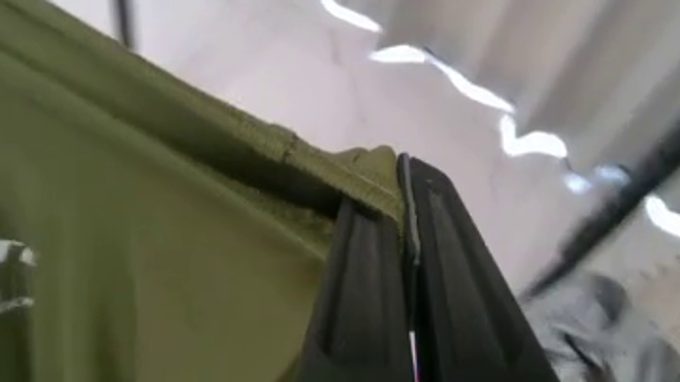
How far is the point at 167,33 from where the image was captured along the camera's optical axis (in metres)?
1.488

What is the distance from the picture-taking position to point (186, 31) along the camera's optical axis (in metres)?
1.506

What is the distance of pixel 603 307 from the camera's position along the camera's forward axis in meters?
0.618

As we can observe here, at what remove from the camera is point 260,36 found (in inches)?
60.79

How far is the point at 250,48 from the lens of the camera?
4.972 feet

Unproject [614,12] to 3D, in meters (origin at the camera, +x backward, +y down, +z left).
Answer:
(-1.195, -0.352, -0.539)

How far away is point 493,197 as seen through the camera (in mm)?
1385

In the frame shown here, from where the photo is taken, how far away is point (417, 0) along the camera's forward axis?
1.478 metres

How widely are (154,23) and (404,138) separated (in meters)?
0.674

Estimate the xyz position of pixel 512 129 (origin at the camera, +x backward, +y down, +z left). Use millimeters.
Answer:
(-1507, -152, -423)

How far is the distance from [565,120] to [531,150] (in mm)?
112

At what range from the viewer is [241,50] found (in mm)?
1505

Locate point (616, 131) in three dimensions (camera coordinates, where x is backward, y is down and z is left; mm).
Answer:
(-1318, -129, -597)

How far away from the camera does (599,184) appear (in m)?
1.455

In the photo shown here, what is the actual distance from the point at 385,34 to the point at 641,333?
3.672 feet
